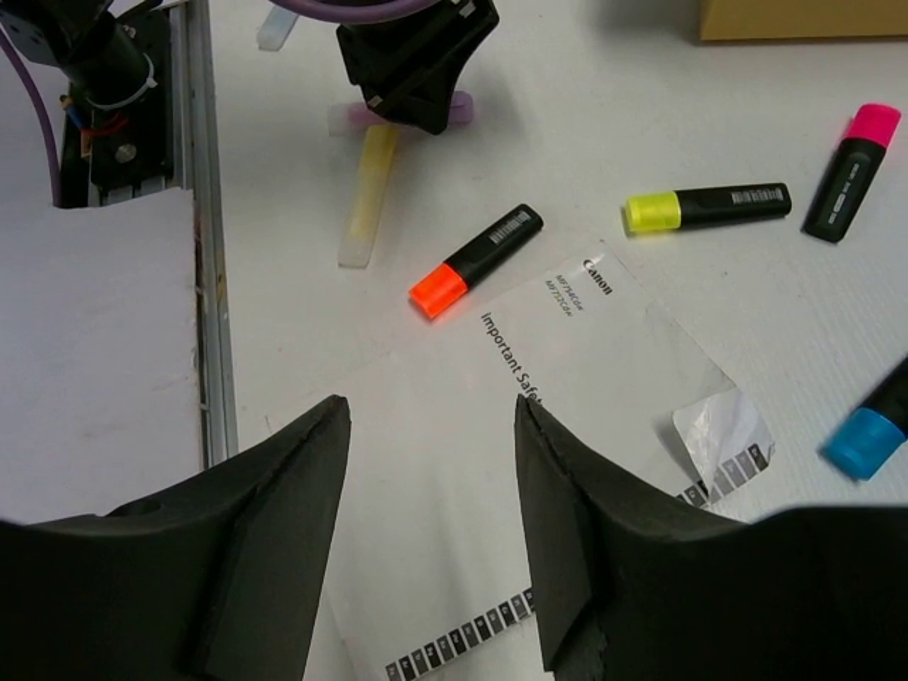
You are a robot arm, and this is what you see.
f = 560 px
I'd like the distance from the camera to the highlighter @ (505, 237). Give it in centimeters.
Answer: 38.2
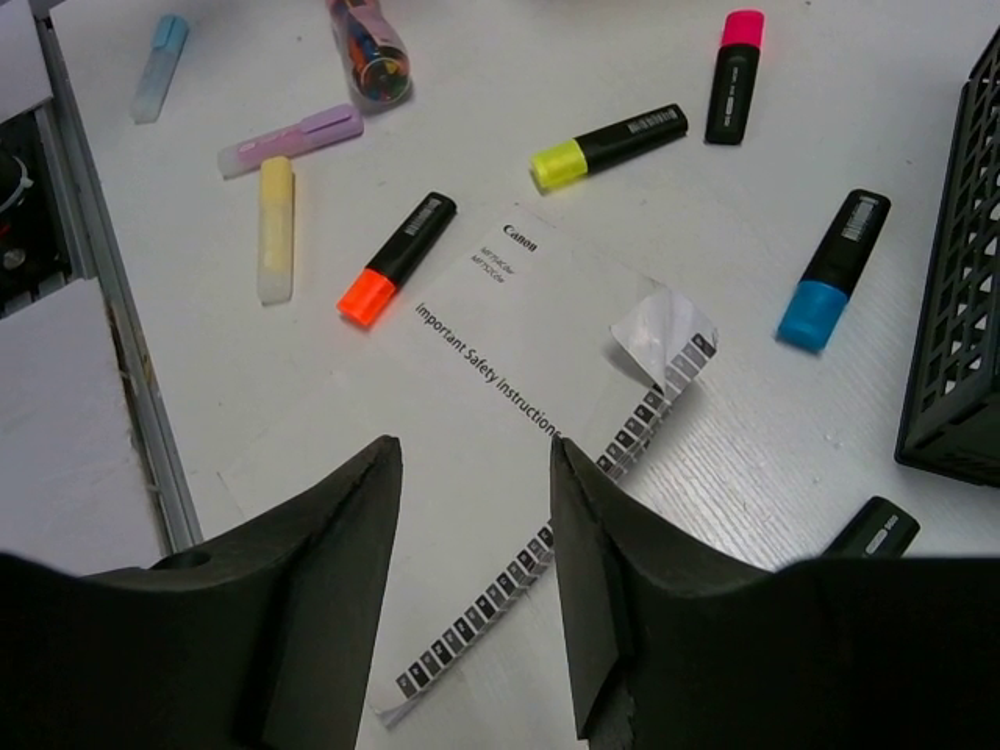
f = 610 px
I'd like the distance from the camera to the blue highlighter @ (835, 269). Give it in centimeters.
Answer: 33.7
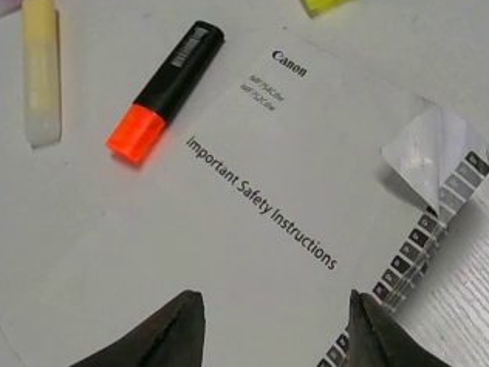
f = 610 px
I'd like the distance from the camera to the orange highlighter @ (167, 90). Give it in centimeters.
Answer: 38.4
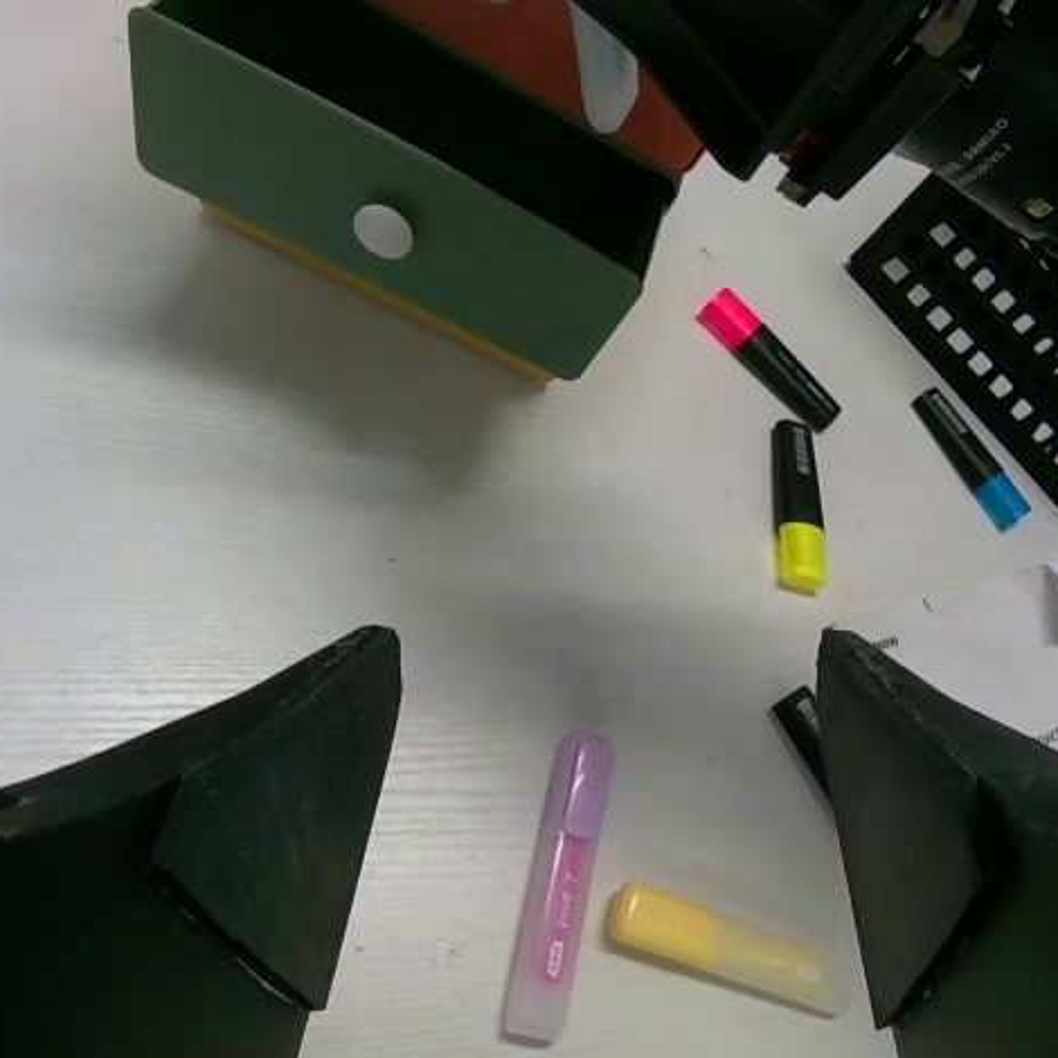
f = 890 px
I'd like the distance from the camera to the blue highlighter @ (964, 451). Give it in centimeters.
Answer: 58.3
